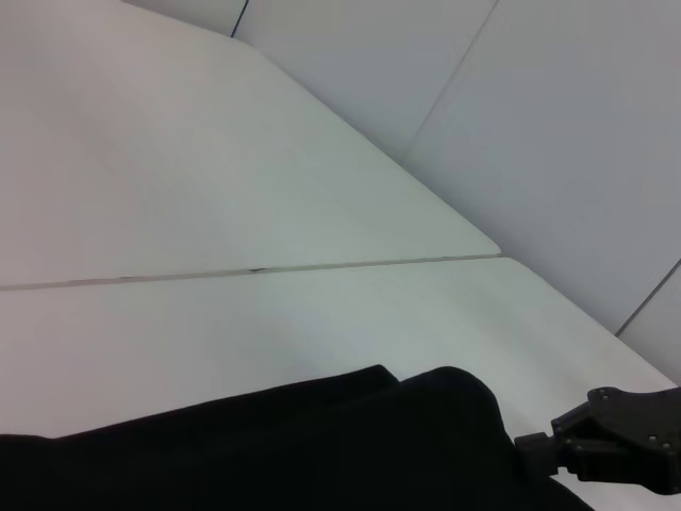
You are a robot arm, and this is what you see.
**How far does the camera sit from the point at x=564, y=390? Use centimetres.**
56.3 centimetres

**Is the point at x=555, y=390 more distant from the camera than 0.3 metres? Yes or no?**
yes

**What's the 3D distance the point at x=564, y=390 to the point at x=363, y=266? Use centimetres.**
20.3 centimetres

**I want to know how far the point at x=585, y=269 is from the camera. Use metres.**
0.811 metres

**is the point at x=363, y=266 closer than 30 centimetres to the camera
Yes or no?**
no

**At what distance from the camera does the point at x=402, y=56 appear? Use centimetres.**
92.5 centimetres

